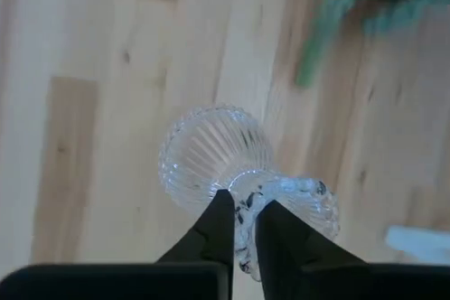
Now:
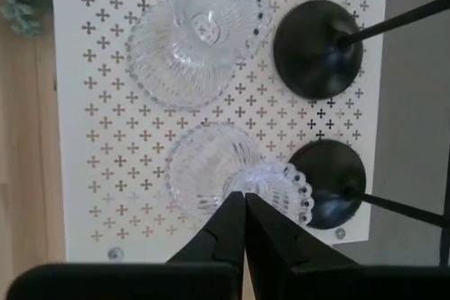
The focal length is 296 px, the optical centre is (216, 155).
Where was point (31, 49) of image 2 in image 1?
[359, 49]
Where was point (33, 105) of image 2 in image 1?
[346, 113]
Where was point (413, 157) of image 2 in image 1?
out of view
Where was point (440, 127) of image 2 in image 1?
out of view
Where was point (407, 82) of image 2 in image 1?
out of view
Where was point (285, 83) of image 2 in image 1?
out of view
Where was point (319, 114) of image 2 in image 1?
out of view
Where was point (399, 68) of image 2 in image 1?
out of view
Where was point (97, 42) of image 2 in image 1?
out of view
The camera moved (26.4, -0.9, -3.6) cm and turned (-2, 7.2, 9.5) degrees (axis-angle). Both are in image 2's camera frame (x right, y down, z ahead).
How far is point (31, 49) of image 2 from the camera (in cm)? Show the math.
Match in image 1: (359, 49)
Lens distortion: small
With the camera's turn undone = (359, 49) rotated by (2, -7.2, -9.5) degrees = (298, 24)
Shift in x = 298 − 31 = 267 px
Pixels from centre = 298 − 216 = 82 px
Depth = (focal length × move right − pixels from centre × move ahead) ÷ shift = (296 × 26.4 − 82 × (-3.6)) ÷ 267 = (7814.4 − (-295.2)) ÷ 267 = 8109.6 ÷ 267 = 30.4 cm
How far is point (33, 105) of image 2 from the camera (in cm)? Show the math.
Match in image 1: (346, 113)
Lens distortion: small
With the camera's turn undone = (346, 113) rotated by (2, -7.2, -9.5) degrees = (296, 87)
Shift in x = 296 − 33 = 263 px
Pixels from centre = 296 − 216 = 80 px
Depth = (focal length × move right − pixels from centre × move ahead) ÷ shift = (296 × 26.4 − 80 × (-3.6)) ÷ 263 = (7814.4 − (-288)) ÷ 263 = 8102.4 ÷ 263 = 30.8 cm
